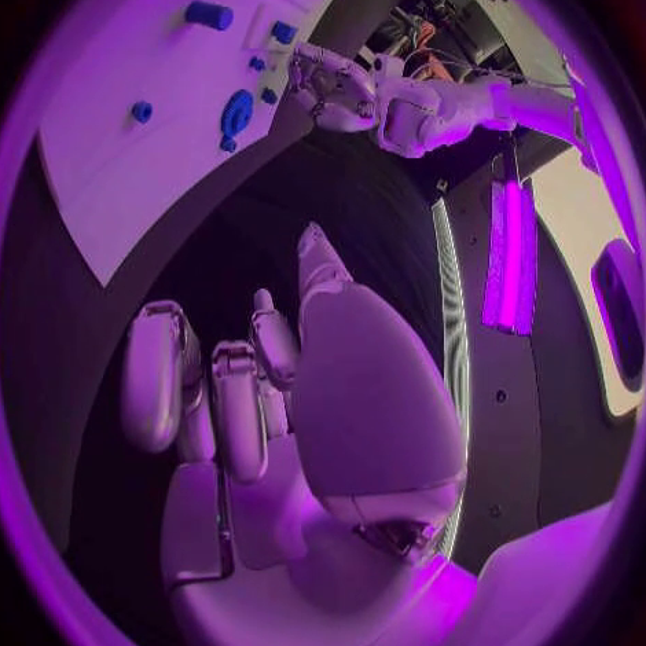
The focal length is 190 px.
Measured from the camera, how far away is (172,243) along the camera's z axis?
240 mm

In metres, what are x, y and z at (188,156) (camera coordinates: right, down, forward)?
(-0.167, -0.169, 0.159)

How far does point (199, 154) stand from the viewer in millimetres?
177

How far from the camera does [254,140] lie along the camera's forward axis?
0.294m

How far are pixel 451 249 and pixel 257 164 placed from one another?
223.6 centimetres

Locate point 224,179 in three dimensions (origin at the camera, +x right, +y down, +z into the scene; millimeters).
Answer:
(-192, -228, 293)

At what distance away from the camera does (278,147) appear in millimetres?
446

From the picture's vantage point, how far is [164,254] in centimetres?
23.1

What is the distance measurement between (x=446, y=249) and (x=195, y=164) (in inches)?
95.83

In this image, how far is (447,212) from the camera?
84.40 inches

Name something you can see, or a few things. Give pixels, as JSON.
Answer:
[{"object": "board", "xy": [118, 146]}]

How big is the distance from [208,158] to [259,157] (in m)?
0.220

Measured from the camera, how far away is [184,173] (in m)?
0.173

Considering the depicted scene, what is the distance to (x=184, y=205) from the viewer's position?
217mm

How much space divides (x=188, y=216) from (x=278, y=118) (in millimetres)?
269
